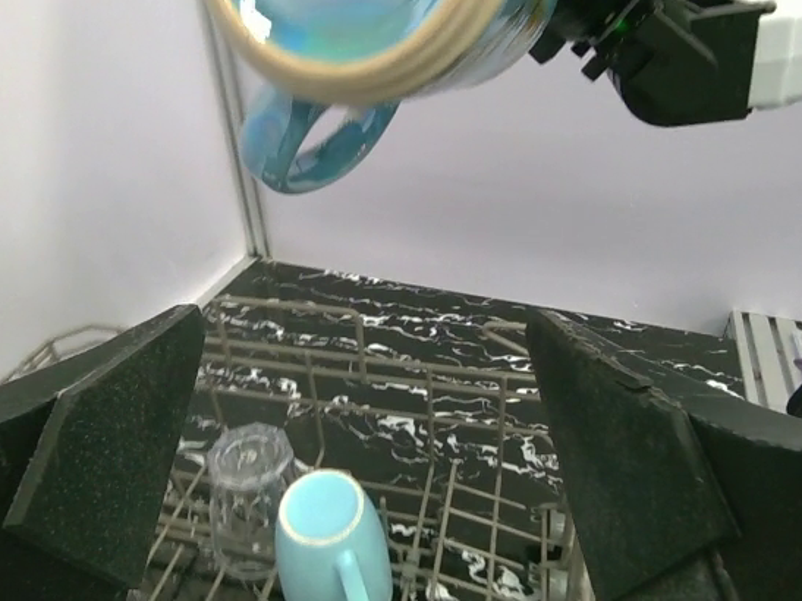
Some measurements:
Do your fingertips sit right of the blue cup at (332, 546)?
yep

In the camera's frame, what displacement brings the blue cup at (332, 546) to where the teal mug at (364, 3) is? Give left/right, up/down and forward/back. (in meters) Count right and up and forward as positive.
[+0.025, +0.242, -0.229]

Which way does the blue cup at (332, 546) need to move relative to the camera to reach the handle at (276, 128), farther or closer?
closer

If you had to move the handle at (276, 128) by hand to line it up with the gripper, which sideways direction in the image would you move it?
right

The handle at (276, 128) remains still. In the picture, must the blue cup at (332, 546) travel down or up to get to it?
up

